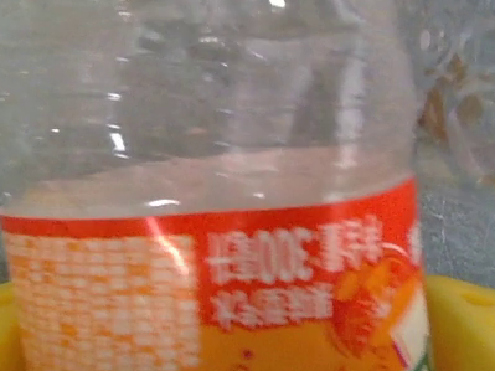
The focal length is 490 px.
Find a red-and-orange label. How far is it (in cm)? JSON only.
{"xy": [289, 309], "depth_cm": 5.4}
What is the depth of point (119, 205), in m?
0.06
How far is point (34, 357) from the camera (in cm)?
6.0
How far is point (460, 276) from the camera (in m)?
0.12
